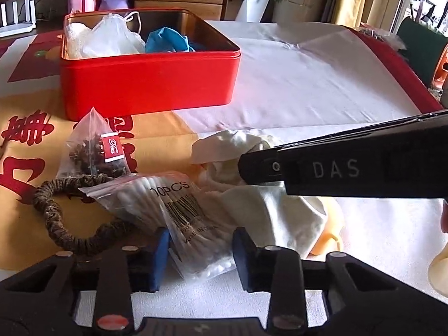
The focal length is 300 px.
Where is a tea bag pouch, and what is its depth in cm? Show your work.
Pixel: (96, 149)
Edge pixels: (94, 174), (94, 108)
Size in the image = 174 - 108 = 66 px
True size ≈ 4.7 cm
Distance = focal length * true size / size in the image = 300 * 4.7 / 66 = 21.4 cm
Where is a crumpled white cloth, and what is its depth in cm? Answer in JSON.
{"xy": [268, 212], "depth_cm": 15.1}
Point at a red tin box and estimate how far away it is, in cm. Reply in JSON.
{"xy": [148, 89], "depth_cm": 26.9}
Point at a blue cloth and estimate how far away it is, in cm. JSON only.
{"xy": [170, 42], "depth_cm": 29.9}
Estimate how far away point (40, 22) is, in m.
1.437
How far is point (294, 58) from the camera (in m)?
0.469
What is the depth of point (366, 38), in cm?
48.5
